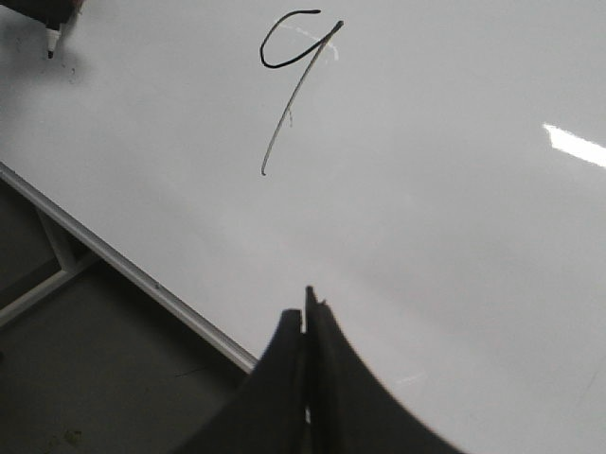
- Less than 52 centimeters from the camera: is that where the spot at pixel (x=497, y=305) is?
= Yes.
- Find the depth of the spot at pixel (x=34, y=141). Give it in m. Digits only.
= 0.568
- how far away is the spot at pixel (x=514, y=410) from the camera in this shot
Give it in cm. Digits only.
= 33.4
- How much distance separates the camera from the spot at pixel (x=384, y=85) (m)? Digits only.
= 0.360
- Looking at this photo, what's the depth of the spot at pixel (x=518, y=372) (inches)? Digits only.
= 13.0
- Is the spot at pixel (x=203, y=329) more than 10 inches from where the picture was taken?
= Yes.
